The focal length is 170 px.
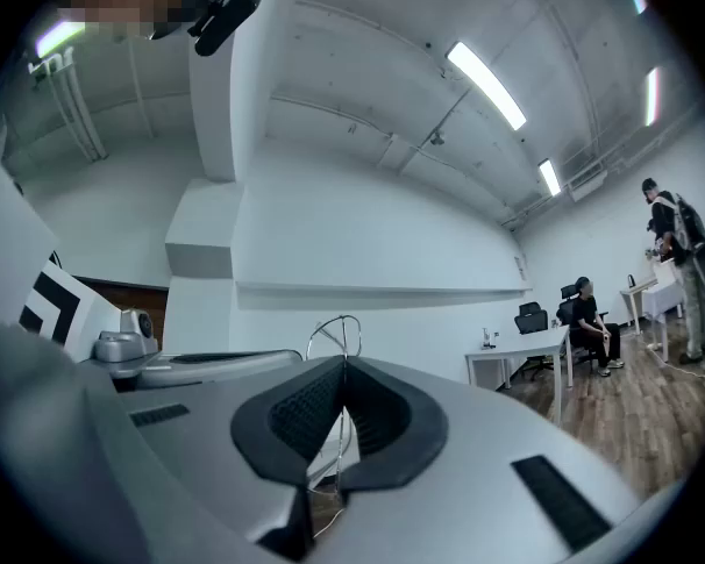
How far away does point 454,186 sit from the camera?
2339 mm

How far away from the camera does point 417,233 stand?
174.3 centimetres

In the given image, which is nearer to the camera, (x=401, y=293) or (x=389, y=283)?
(x=389, y=283)

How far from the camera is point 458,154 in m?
1.915

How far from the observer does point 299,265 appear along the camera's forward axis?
1132mm

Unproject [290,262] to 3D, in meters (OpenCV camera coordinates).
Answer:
(-0.410, -0.129, 1.115)

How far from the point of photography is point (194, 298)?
781 millimetres

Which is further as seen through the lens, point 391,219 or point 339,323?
point 391,219

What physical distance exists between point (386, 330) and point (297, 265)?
34.53 inches

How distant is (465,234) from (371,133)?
1843mm

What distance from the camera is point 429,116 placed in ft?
4.611

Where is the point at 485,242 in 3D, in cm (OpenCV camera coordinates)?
(221.4, -63.5, 246.9)

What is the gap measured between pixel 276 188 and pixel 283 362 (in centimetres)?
151.1

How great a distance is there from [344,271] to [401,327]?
720 millimetres

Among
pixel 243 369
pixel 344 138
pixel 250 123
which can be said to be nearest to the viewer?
pixel 243 369

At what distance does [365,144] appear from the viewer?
164.6cm

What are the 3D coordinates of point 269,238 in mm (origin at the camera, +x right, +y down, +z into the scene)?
(-564, -288, 1103)

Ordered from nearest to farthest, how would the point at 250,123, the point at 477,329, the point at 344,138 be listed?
the point at 250,123 → the point at 344,138 → the point at 477,329

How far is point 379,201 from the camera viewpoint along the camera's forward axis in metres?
1.678

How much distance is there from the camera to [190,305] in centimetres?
76.0

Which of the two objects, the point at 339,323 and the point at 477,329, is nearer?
the point at 339,323

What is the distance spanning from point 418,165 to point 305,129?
1491 mm

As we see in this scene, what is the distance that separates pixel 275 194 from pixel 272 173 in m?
0.260
